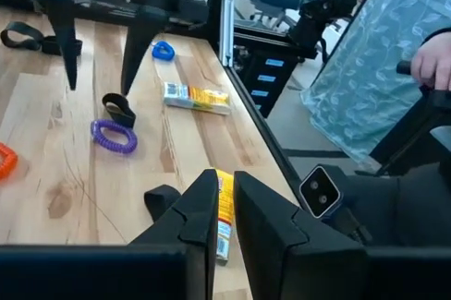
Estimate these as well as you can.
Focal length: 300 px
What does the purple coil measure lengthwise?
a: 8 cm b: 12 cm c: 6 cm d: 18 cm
c
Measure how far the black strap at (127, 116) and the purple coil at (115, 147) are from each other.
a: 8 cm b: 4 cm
b
